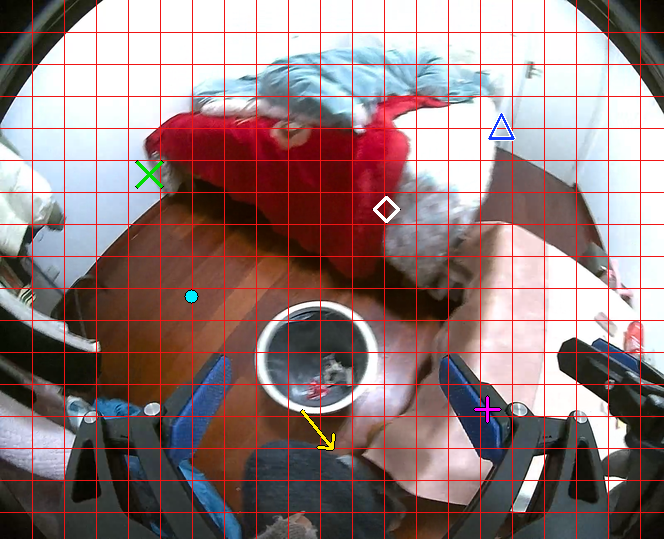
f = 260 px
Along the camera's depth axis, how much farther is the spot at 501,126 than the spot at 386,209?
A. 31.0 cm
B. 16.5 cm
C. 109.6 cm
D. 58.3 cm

C.

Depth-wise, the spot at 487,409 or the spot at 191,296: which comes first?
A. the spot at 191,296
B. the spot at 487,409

B.

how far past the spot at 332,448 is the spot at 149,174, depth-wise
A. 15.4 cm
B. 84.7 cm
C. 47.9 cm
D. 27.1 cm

C.

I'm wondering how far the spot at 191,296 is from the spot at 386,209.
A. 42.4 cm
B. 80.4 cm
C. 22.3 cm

B.

